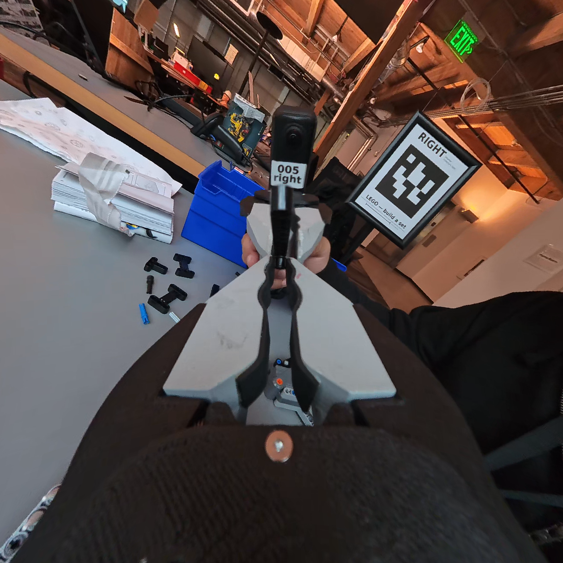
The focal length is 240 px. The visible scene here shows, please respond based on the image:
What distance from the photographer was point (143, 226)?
319mm

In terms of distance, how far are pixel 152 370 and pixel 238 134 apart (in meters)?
0.86

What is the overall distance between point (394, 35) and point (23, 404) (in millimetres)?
4326

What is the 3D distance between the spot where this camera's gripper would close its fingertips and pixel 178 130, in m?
0.70

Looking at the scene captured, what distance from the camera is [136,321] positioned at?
0.23 metres

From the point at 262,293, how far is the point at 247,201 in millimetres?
167

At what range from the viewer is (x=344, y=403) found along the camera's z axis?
63 mm

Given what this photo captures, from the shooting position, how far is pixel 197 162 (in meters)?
0.52

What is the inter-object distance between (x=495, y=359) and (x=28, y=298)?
1.622ft

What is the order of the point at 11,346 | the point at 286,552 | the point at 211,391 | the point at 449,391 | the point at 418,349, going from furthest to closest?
the point at 418,349 > the point at 449,391 > the point at 11,346 > the point at 211,391 > the point at 286,552

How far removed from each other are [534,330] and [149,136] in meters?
0.72

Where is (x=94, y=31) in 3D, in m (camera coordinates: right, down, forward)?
(-0.438, -0.587, 0.554)

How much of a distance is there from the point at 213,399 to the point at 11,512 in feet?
0.47

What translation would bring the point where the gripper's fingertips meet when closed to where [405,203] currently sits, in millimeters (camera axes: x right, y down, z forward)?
(382, -226, 578)

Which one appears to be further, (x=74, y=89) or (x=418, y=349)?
(x=74, y=89)

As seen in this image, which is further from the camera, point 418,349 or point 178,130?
point 178,130

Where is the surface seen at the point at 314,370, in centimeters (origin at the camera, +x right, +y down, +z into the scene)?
(1.0, 2.6, 7.0)

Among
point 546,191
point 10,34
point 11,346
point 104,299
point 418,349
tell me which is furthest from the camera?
point 546,191

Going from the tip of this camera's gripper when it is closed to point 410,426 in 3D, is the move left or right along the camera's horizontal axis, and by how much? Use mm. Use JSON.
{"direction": "right", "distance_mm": 31}

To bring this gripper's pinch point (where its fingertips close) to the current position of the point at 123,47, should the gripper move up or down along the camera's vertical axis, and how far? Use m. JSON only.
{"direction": "up", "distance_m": 0.608}

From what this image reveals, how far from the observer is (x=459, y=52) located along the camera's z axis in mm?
2890

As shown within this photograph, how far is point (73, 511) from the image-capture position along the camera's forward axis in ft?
0.14

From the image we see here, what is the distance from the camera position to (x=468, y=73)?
3.11m

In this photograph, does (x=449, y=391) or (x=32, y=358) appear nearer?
(x=32, y=358)

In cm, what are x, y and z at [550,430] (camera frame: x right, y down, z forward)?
(25.5, 14.0, 22.3)

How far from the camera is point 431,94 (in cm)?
426.7

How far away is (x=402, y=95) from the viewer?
4.71 metres
